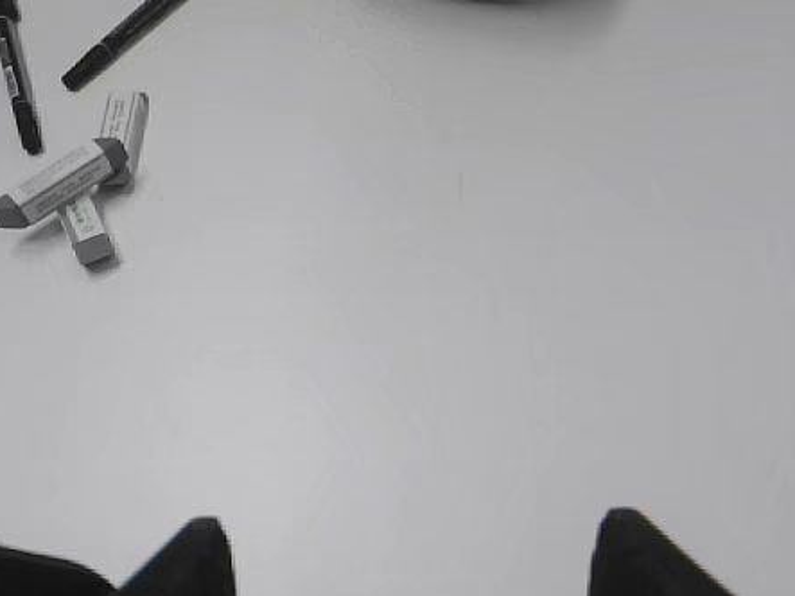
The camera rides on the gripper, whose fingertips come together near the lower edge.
In the wrist view, the vertical jog that puts the tool tip in line with the slim black pen at pixel (128, 35) is 2.1 inches up.
For the fingers to line up with the slim black pen at pixel (128, 35), the hand should shift 5.6 inches to the left.
The approach-axis offset between the TCP and the eraser at pixel (92, 162) is 12.2 inches.
Compared with the jaws, the eraser at pixel (92, 162) is off to the left.
From the viewpoint of this photo, the slim black pen at pixel (128, 35) is 18.1 inches away.
